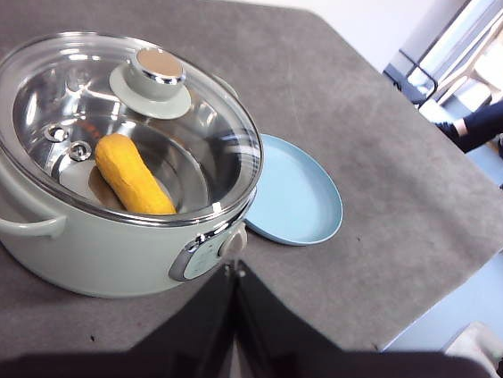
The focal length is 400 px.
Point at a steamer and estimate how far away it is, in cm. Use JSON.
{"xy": [103, 246], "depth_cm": 30.8}
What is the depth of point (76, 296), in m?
0.380
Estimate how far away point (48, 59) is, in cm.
37.3
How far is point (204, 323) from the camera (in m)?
0.089
